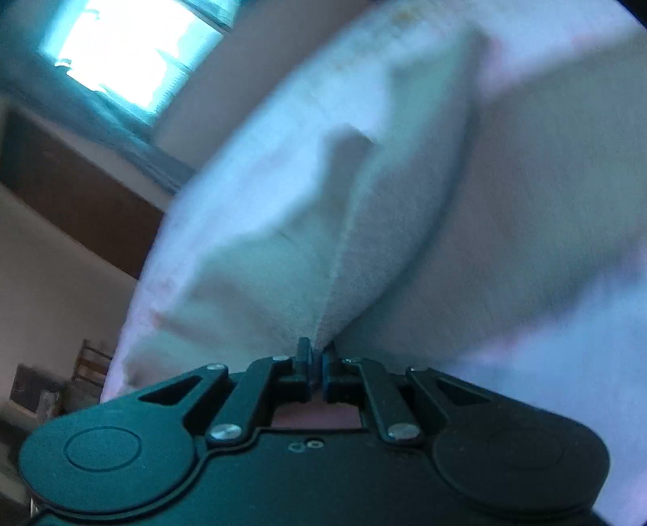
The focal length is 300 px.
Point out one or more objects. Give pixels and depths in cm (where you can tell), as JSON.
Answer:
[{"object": "chair", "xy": [91, 364], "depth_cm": 165.3}, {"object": "window", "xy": [134, 53]}, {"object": "bed", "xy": [566, 378], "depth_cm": 8.2}]

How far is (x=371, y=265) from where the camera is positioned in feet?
0.44

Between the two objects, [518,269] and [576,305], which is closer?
[576,305]

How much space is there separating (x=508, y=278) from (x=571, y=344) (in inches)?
1.76

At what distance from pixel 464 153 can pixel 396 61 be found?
274 millimetres

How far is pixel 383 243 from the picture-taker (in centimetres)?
13.5

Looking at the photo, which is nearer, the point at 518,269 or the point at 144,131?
the point at 518,269

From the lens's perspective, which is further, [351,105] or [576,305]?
[351,105]

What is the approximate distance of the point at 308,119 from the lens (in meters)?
0.45

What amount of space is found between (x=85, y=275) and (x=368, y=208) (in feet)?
8.94

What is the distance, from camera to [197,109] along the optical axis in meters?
1.47

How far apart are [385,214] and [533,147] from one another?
0.350 feet

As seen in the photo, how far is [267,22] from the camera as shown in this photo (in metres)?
1.16

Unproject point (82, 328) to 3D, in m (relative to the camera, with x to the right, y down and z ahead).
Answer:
(-1.904, 0.411, 1.786)

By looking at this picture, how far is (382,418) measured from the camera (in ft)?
0.20

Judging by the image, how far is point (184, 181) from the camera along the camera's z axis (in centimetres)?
172.3

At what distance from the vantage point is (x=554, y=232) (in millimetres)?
109

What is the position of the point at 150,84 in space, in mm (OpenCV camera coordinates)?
(-1097, -1233, 1381)
